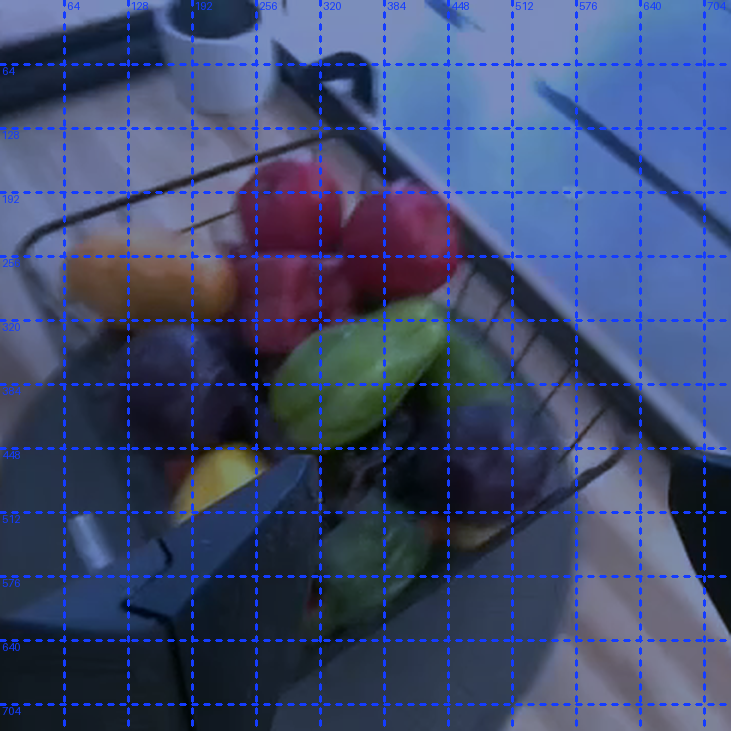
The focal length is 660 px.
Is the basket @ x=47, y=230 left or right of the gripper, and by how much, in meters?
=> left 0.227
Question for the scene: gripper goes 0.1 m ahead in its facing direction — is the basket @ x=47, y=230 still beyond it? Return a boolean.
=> True
